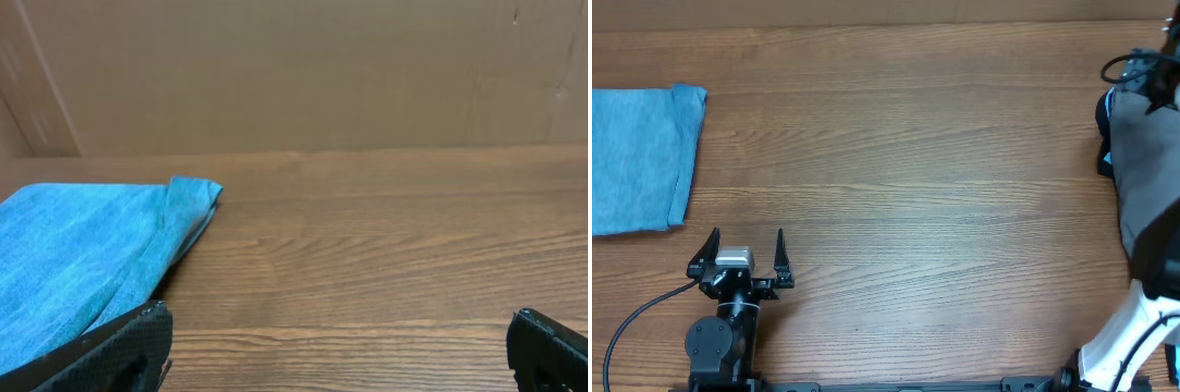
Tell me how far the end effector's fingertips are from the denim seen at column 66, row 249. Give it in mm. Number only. 373
